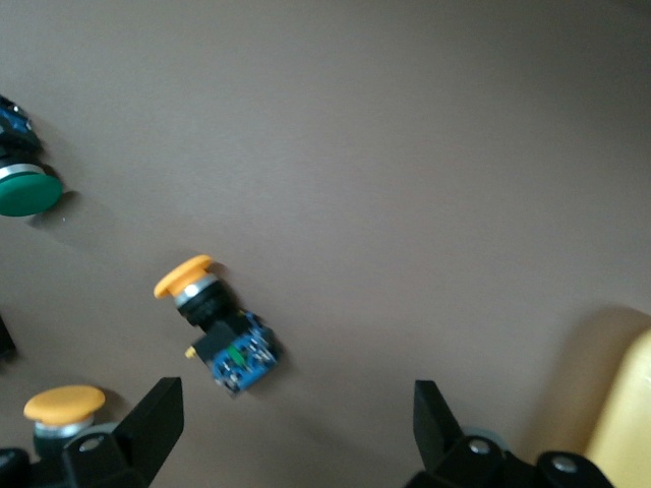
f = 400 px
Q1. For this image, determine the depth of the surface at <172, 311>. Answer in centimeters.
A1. 25.1 cm.

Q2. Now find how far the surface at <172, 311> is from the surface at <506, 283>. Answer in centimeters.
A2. 21.2 cm.

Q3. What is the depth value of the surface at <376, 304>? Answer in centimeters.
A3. 24.8 cm.

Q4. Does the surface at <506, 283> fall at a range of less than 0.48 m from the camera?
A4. Yes.

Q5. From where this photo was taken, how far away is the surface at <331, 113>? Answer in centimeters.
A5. 25.6 cm.

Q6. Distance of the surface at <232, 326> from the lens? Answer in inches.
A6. 8.7 in.

